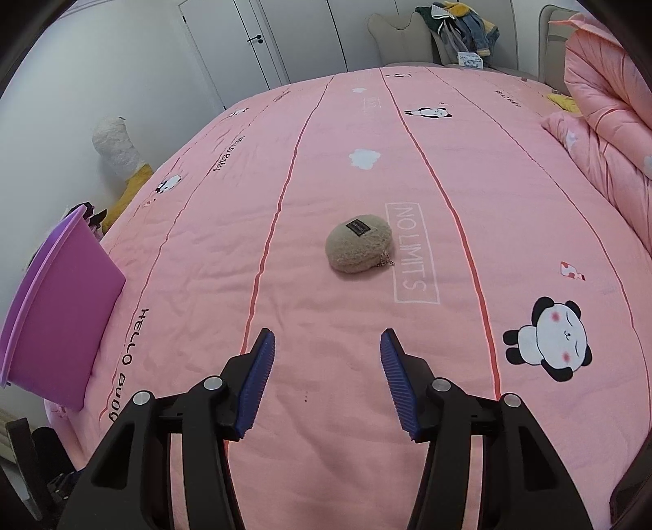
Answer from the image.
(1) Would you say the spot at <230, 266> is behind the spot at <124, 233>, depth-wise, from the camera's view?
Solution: no
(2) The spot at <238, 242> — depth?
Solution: 35.9 cm
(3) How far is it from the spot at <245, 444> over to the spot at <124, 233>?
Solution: 63.9 cm
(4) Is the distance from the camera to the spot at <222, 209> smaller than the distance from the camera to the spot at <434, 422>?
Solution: no
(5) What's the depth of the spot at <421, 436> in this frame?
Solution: 6.1 cm
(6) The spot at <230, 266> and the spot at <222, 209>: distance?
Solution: 15.7 cm
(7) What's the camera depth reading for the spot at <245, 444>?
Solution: 18.9 cm
